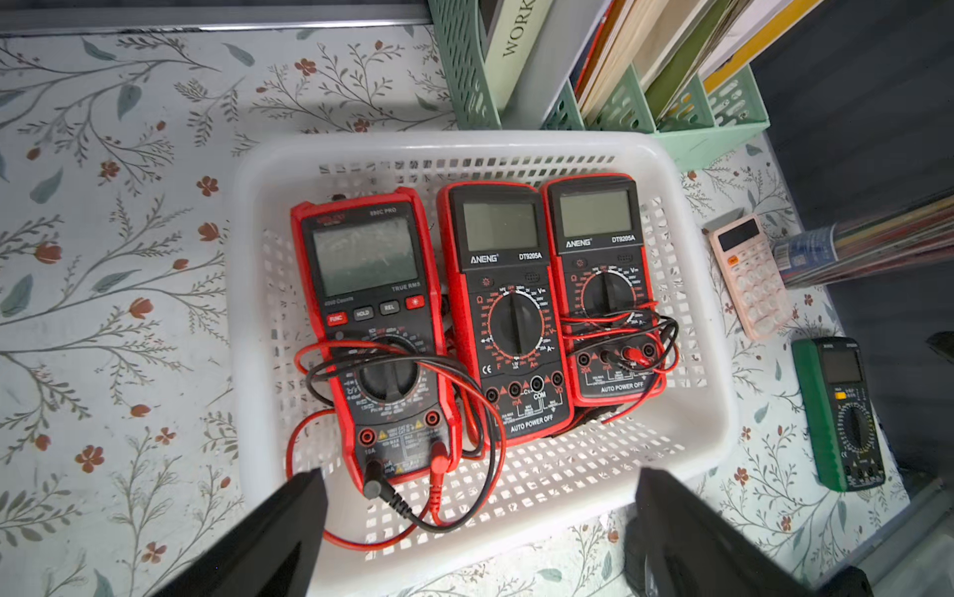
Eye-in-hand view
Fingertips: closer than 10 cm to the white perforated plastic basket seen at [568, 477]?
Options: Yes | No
No
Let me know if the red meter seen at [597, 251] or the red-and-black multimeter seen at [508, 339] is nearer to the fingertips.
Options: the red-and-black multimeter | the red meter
the red-and-black multimeter
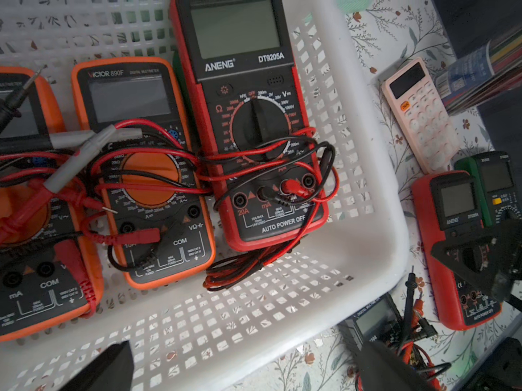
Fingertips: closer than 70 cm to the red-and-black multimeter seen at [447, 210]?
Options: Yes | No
Yes
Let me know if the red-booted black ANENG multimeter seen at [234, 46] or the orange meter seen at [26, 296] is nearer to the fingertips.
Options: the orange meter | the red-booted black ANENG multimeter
the orange meter
